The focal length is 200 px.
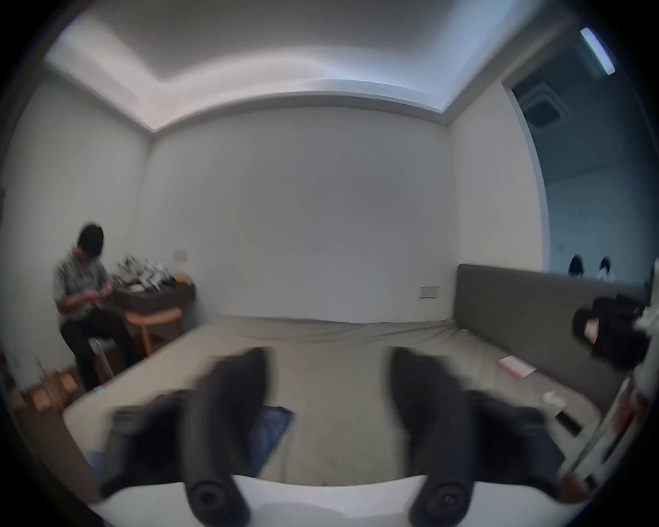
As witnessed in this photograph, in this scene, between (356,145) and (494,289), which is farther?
(356,145)

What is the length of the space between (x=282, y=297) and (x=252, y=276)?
289 millimetres

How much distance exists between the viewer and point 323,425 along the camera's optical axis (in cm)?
49.8

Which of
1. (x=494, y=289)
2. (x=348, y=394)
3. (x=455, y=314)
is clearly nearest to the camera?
(x=348, y=394)

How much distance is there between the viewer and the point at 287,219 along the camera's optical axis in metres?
1.436

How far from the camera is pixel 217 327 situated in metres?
1.206

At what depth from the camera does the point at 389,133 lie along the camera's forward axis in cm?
138.2

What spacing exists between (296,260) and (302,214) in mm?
352

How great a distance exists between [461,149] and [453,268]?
106.4 cm

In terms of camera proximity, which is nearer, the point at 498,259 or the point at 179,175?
the point at 498,259

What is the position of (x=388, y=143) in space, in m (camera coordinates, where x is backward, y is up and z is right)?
(-1.389, 1.014, 0.490)

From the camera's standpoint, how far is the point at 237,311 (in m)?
1.484

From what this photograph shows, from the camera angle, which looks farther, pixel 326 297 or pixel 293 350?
pixel 326 297

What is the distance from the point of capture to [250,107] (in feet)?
4.295

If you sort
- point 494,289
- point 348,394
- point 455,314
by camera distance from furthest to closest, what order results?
point 455,314
point 494,289
point 348,394

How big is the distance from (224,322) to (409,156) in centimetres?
200.7

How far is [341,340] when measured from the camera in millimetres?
1166

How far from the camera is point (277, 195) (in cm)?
142.5

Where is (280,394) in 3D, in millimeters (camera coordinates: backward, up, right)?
(-646, -513, -196)

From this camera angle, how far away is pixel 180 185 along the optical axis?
4.648 feet

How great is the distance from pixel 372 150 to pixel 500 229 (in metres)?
1.135

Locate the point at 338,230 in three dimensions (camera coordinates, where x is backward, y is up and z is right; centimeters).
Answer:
(-143.9, 25.1, 6.8)

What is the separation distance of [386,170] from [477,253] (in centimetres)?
96.7
